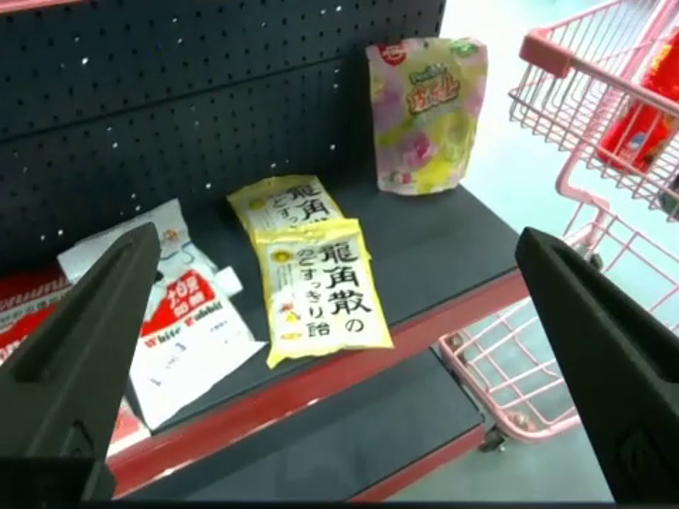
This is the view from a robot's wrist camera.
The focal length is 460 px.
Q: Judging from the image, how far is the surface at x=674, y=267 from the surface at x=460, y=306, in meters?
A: About 1.167 meters.
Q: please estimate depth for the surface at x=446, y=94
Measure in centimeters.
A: Its depth is about 62.8 centimeters.
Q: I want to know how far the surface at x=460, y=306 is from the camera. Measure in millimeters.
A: Maybe 564 millimeters.
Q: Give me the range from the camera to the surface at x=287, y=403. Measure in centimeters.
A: Estimated at 48.5 centimeters.
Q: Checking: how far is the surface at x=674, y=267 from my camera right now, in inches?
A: Estimated at 55.2 inches.
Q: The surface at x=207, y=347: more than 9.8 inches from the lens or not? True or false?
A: True.
